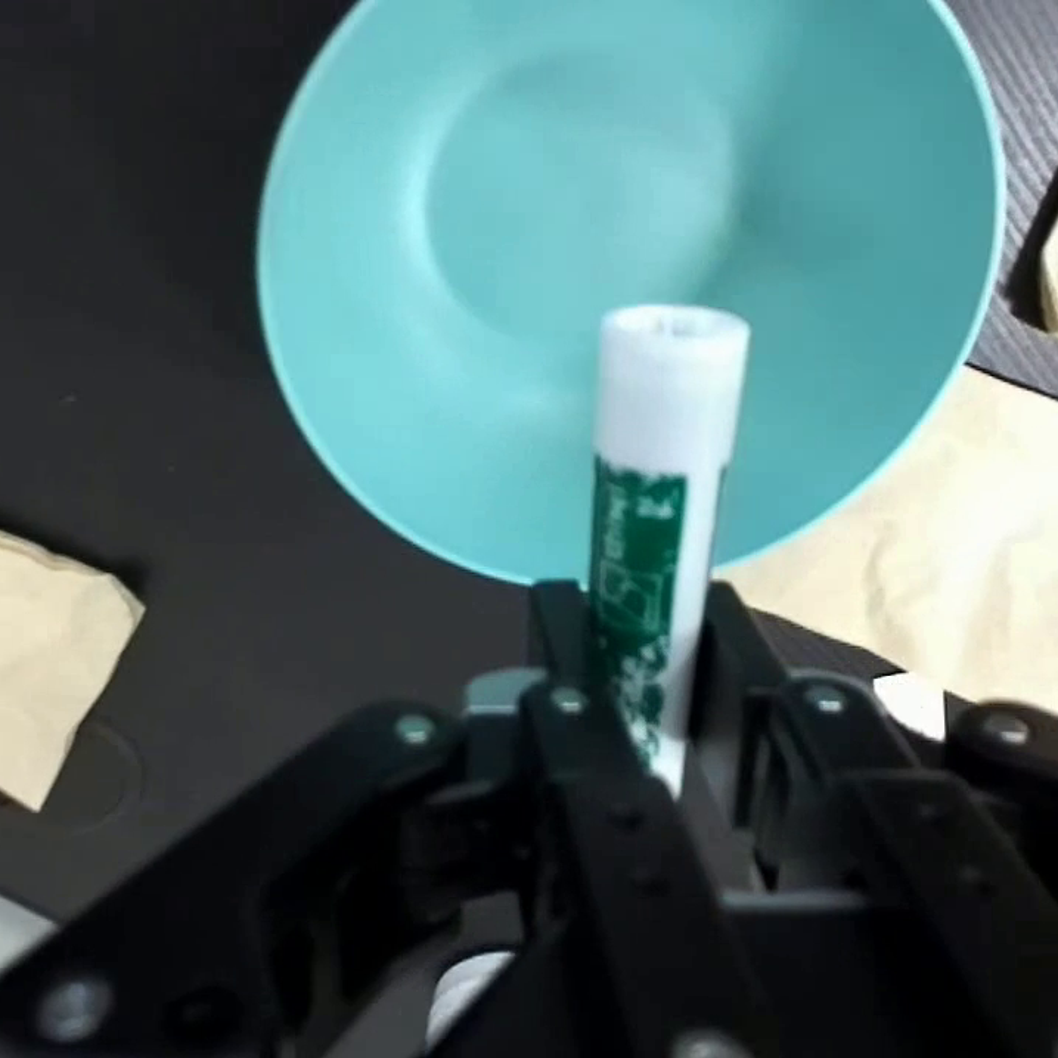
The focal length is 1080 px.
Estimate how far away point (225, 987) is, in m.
0.086
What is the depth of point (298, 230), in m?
0.255
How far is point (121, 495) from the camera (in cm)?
35.1
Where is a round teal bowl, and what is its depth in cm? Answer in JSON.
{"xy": [559, 160], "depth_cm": 29.7}
